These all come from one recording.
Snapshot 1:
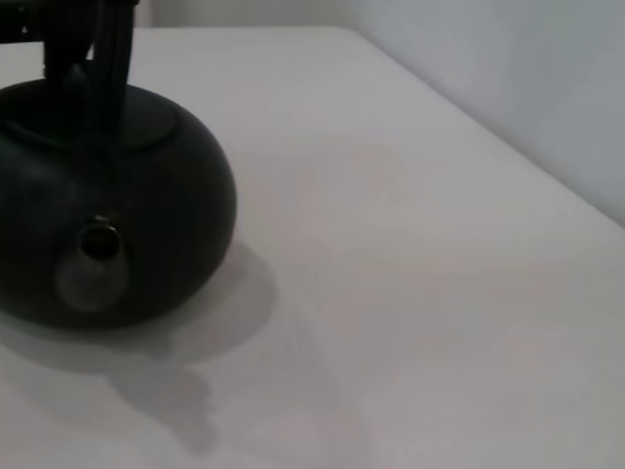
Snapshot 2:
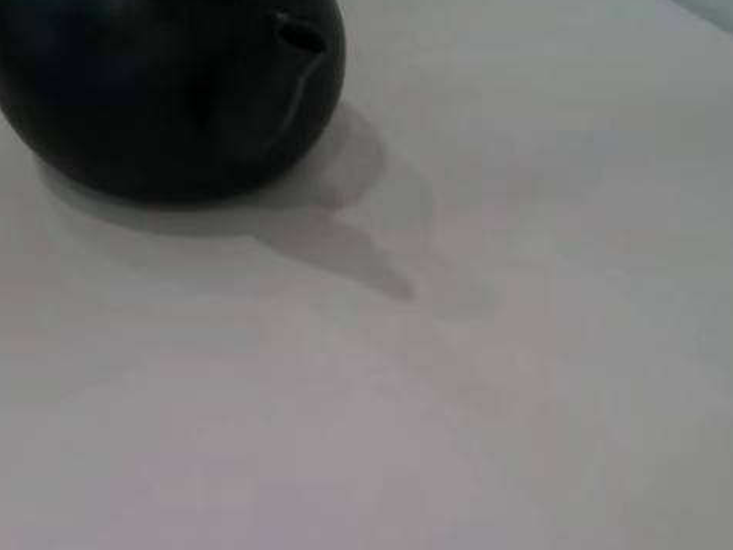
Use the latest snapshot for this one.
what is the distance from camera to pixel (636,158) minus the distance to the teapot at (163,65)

9.4 cm

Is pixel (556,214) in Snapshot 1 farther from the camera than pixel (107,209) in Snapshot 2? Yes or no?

Yes

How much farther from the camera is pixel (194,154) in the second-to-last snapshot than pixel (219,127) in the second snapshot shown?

4.6 cm

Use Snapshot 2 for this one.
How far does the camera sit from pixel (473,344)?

29.3 cm

